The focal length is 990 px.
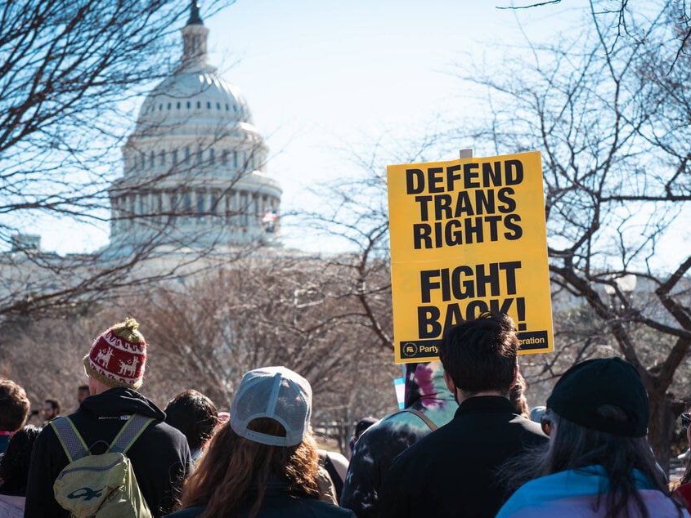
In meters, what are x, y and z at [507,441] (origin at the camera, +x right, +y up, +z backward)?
(0.54, -0.61, -3.29)

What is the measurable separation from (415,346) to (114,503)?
2707mm

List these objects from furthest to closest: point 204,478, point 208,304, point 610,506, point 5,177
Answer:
point 208,304 → point 5,177 → point 204,478 → point 610,506

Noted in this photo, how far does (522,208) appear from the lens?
606cm

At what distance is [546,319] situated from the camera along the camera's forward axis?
584 centimetres

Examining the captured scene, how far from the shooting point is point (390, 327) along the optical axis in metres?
18.6

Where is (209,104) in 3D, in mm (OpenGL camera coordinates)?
(-7552, 8622, -54978)

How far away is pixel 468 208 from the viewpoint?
6.17 m

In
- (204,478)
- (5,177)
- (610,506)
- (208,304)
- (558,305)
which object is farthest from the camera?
(208,304)

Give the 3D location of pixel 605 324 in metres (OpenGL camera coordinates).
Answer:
(2.78, -0.70, -10.51)

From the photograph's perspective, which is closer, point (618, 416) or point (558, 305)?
point (618, 416)

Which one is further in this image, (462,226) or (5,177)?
(5,177)

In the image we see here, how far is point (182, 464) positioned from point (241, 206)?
7967mm

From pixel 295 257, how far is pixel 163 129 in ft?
19.4

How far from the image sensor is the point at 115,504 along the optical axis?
136 inches

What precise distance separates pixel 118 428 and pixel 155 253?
26.6 ft

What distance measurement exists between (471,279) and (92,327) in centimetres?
2912

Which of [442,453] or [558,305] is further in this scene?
[558,305]

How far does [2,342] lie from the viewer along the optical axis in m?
38.7

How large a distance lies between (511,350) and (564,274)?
7.42 m

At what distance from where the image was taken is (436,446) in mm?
3288

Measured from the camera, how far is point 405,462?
10.9 feet

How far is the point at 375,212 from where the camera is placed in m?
13.4
